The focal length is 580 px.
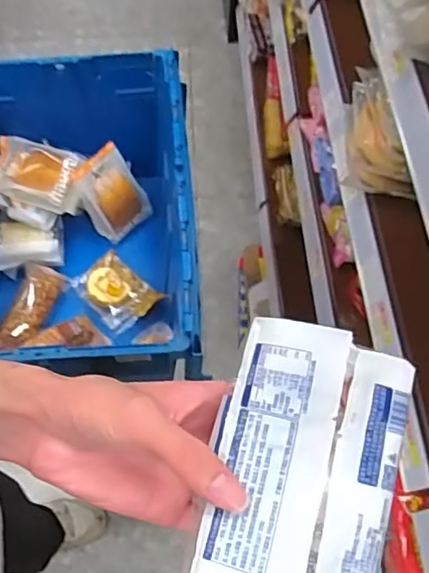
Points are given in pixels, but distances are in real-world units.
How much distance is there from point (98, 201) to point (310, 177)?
0.443 m

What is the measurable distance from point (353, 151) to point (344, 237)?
29.6 cm

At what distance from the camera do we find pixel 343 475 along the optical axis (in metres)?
0.270

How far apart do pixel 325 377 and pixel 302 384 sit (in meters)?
0.011

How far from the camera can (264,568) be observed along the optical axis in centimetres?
25.0

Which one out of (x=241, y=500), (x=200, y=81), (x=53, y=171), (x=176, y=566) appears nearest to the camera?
(x=241, y=500)

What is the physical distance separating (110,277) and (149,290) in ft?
0.252

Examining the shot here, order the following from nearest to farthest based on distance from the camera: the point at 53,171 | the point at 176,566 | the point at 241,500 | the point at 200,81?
the point at 241,500, the point at 53,171, the point at 176,566, the point at 200,81

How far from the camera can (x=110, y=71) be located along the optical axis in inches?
39.48

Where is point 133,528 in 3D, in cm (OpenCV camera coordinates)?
(-18.0, 54.0, 126.2)

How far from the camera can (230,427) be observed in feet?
0.917

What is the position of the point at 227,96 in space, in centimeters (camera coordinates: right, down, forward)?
(4.1, -61.0, 189.8)

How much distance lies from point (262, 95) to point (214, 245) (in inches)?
17.54

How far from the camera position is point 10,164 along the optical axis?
105.8cm

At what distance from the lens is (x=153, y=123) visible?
1.120m

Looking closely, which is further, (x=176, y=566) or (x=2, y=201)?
(x=176, y=566)

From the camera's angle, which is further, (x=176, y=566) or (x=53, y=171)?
(x=176, y=566)

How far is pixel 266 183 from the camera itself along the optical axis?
1584 mm

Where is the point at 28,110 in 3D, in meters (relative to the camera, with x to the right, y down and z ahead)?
(-0.337, -0.318, 1.042)

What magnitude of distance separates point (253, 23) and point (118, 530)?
1466mm

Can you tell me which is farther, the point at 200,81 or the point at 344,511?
the point at 200,81

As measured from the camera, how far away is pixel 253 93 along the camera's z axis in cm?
170.1

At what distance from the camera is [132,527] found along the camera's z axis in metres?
1.264
